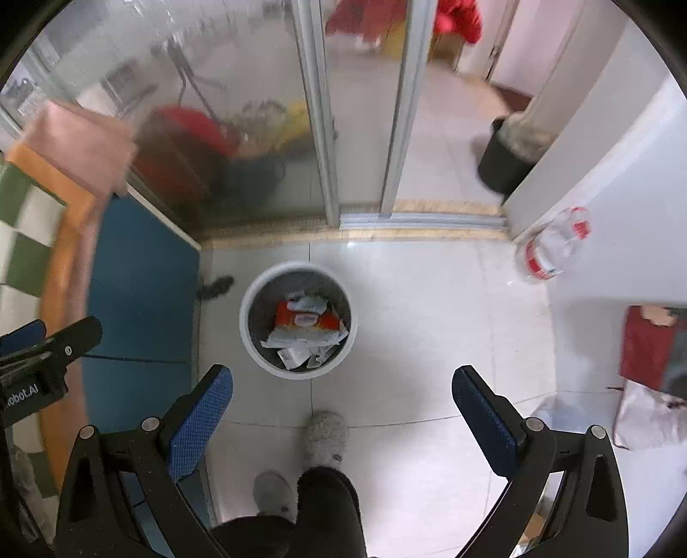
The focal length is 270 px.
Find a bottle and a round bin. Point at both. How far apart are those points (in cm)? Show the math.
Bottle: at (547, 253), depth ≈ 66.6 cm
Round bin: at (287, 277), depth ≈ 60.6 cm
Gap in the image plane ≈ 79.4 cm
Depth gap = 66.6 − 60.6 = 6.0 cm
Distance = √(gap in the image plane² + depth gap²) = √(79.4² + 6.0²) = 79.6 cm
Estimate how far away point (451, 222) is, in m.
0.871
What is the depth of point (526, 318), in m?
0.779
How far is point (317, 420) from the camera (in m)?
0.687
